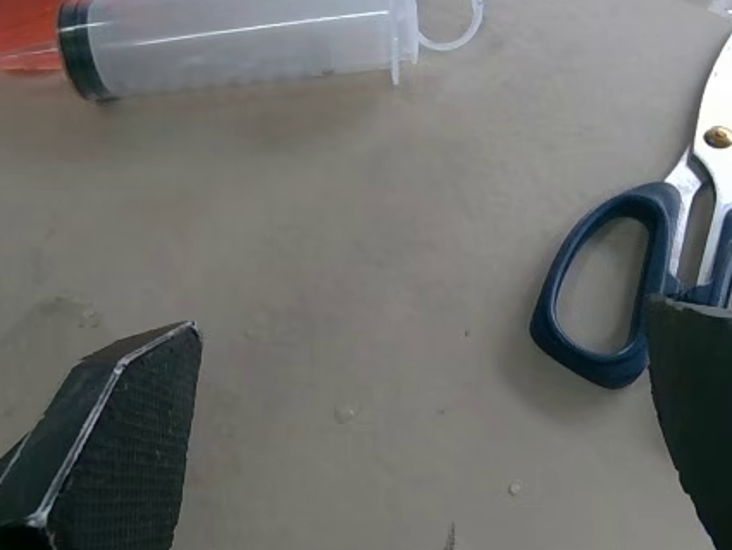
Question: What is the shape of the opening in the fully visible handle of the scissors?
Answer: An elongated oval loop.

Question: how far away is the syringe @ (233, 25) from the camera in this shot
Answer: 22.6 cm.

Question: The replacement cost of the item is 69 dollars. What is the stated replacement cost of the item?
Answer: 69 dollars.

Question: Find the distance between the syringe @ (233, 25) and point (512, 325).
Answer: 13.4 cm.

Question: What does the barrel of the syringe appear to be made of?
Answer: It appears to be made of translucent plastic.

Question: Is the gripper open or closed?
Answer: It is open.

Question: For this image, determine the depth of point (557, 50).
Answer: 24.6 cm.

